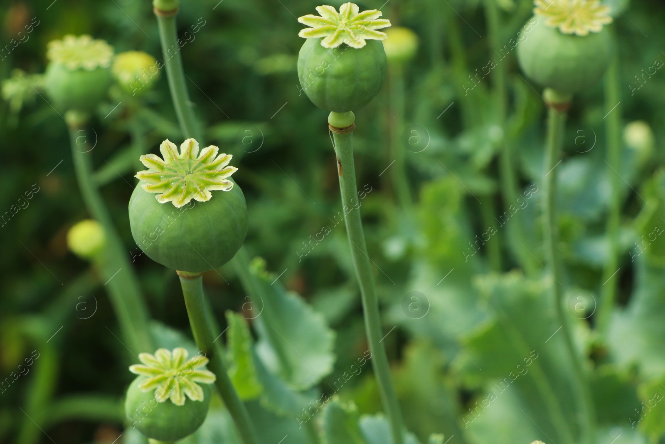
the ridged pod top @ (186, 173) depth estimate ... 38.6 centimetres
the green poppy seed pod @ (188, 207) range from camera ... 38.6 centimetres
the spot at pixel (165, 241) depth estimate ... 38.6 centimetres
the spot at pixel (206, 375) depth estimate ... 41.2 centimetres
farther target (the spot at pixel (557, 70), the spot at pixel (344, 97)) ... the spot at pixel (557, 70)
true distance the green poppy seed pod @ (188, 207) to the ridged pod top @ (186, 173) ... 1.3 centimetres
